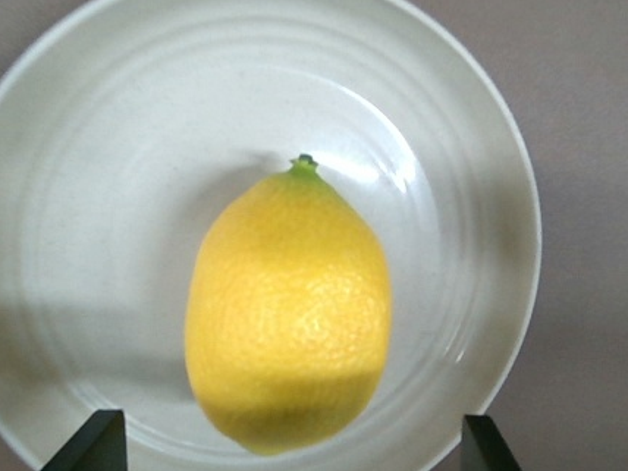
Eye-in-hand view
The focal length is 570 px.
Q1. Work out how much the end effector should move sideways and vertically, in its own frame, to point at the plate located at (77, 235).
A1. Move 74 millimetres left and 57 millimetres up.

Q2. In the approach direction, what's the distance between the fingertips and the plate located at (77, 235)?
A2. 28 millimetres ahead.

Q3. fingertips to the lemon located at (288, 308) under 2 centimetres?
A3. no

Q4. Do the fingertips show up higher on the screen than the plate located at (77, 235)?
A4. No.

